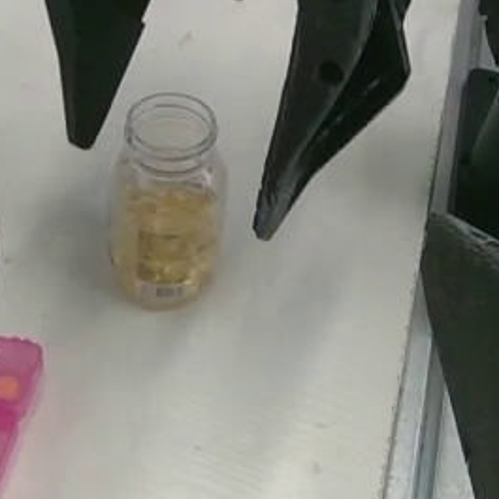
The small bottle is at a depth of 11.2 in.
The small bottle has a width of 1.8 in.
